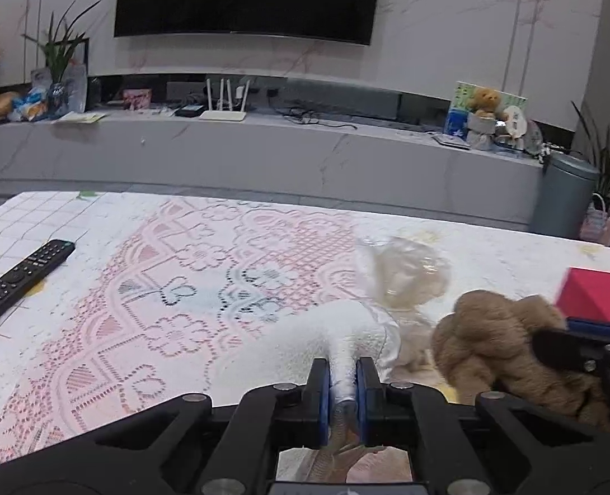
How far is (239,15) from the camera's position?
5.125 feet

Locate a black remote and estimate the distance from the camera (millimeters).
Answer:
(4, 295), 351 millimeters

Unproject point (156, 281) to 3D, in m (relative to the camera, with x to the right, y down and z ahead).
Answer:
(-0.157, 0.034, 0.420)

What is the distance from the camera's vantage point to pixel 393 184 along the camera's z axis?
5.636 feet

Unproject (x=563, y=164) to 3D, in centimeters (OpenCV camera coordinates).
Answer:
(104.8, -35.9, 146.0)

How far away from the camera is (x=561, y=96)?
1.68 m

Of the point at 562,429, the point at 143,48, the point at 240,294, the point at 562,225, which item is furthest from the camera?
the point at 143,48

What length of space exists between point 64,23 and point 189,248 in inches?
76.81

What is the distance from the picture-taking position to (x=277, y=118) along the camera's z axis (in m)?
1.74

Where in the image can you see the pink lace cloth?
(168,287)

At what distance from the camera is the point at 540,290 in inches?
18.16

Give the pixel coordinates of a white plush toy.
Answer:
(323,337)

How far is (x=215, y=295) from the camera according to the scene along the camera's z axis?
40.9cm

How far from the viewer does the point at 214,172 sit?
1.74 meters

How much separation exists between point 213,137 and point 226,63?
0.37 metres

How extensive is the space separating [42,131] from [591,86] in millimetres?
2700

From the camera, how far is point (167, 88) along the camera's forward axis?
1810 millimetres

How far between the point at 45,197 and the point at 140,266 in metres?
0.32

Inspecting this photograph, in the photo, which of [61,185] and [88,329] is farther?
[61,185]

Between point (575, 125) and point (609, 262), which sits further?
point (575, 125)
